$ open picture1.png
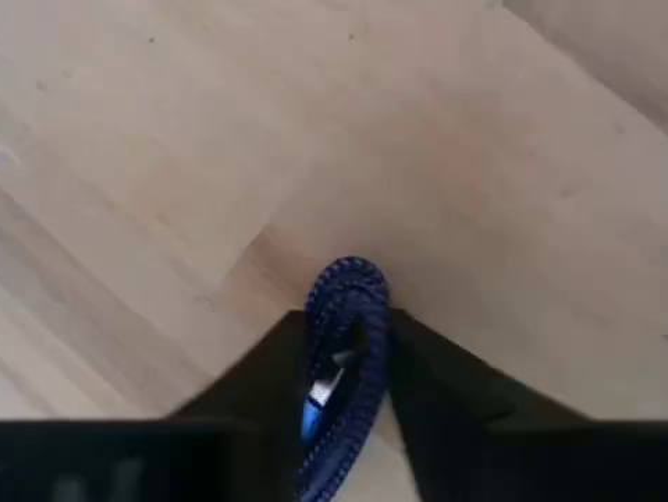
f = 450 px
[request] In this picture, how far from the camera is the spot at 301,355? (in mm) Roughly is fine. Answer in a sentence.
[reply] The estimated depth of the spot at 301,355 from the camera is 84 mm.
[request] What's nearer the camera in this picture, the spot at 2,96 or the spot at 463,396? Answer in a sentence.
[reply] In the comparison between the spot at 2,96 and the spot at 463,396, the closer to the camera is the spot at 463,396.
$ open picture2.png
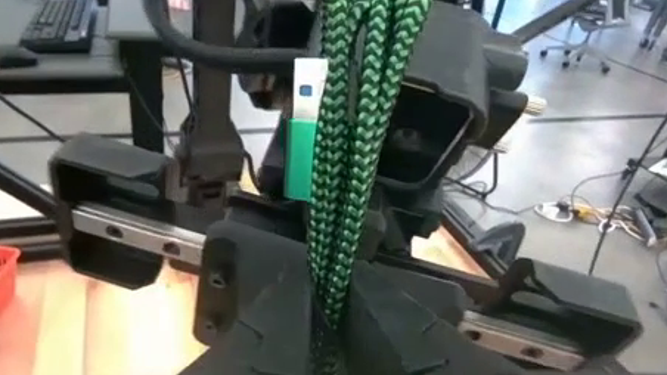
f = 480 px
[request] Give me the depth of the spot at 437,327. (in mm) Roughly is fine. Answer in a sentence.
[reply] Along the camera's viewing axis, the spot at 437,327 is 74 mm out.
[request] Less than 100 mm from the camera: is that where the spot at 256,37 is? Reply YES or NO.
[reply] NO
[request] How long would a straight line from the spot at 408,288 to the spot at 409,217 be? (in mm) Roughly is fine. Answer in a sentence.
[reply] The estimated distance from the spot at 409,217 to the spot at 408,288 is 33 mm.
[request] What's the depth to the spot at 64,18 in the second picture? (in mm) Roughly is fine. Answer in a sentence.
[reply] The photo places the spot at 64,18 in the second picture at a depth of 1123 mm.
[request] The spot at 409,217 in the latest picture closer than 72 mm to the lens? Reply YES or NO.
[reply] NO
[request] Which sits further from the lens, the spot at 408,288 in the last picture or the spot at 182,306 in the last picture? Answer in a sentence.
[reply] For the spot at 182,306 in the last picture versus the spot at 408,288 in the last picture, the deeper object is the spot at 182,306 in the last picture.
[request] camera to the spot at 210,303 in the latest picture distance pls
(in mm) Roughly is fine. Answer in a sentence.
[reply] The camera sees the spot at 210,303 in the latest picture at a depth of 142 mm.
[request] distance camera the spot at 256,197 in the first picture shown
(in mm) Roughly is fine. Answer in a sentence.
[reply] Relative to the camera, the spot at 256,197 in the first picture shown sits at a depth of 99 mm.
